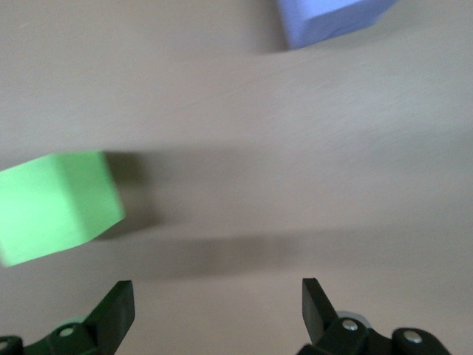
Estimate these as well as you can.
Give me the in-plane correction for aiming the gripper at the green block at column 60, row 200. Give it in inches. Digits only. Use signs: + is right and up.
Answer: -3.9, +1.8
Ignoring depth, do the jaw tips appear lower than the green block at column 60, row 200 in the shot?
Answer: yes
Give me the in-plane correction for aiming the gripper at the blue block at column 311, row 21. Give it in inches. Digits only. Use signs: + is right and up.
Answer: +2.2, +6.0
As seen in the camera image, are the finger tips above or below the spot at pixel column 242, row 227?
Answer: below
